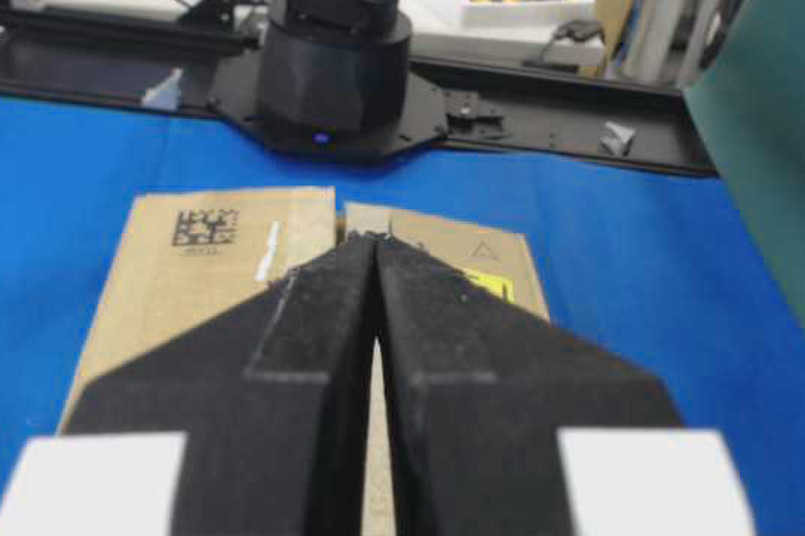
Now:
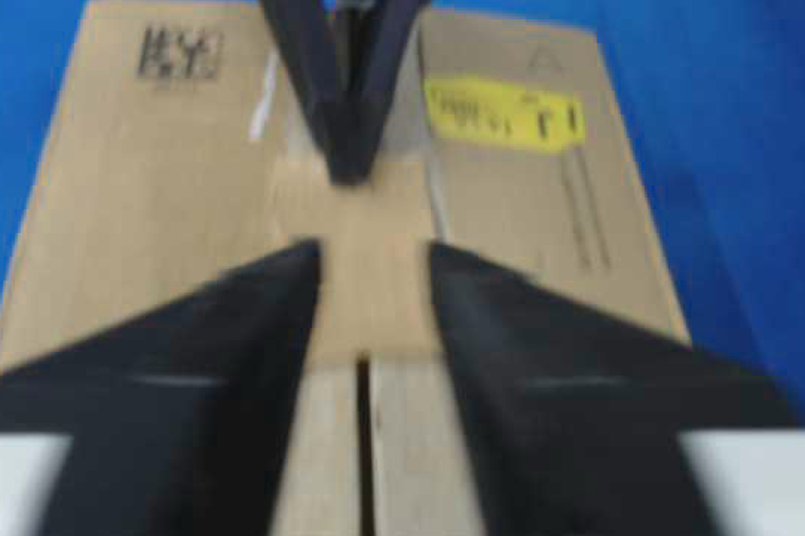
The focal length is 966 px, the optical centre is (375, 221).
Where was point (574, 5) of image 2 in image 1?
[518, 226]
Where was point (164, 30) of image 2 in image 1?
[192, 213]
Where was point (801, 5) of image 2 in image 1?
[706, 233]
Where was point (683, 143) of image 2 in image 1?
[607, 334]
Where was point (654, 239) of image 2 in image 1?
hidden
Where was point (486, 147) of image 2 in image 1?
hidden
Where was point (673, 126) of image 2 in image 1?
[598, 321]
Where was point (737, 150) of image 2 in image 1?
[651, 342]
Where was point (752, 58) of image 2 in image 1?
[665, 272]
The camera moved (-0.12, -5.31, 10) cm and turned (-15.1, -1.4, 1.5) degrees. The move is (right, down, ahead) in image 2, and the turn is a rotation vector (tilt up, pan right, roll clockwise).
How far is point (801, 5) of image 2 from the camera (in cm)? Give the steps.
Match in image 1: (706, 233)
Lens distortion: small
With the camera's turn undone = (706, 233) rotated by (15.1, 1.4, -1.5) degrees = (741, -37)
Disparity in x = 741 - 801 = -60 px
Pixels from centre = 741 - 375 = 366 px
Depth = (focal length · move right - pixels from centre · move ahead) / disparity = (966 · (-0.12) - 366 · 10) / (-60) = (-115.92 - 3660) / (-60) = -3775.92 / (-60) = 62.9 cm
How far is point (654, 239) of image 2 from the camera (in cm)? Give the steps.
Match in image 1: hidden, so can't triangulate
Depth ≈ 32.7 cm
